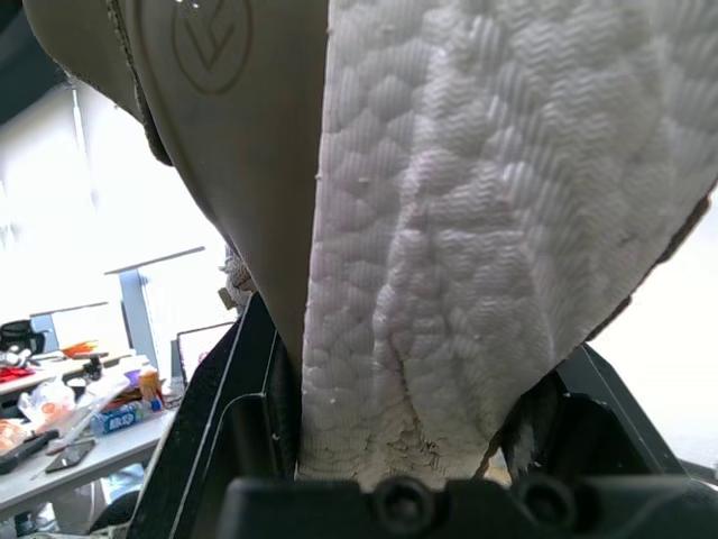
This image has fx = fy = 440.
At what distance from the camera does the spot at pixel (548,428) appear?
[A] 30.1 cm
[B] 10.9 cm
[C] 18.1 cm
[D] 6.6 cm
D
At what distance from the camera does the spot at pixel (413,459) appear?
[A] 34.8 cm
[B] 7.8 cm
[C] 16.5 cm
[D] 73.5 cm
B
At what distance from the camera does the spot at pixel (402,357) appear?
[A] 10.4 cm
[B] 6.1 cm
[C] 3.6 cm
B
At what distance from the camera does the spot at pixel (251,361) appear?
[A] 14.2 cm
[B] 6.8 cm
B
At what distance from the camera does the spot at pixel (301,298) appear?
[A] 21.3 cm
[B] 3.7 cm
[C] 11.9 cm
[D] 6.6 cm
D
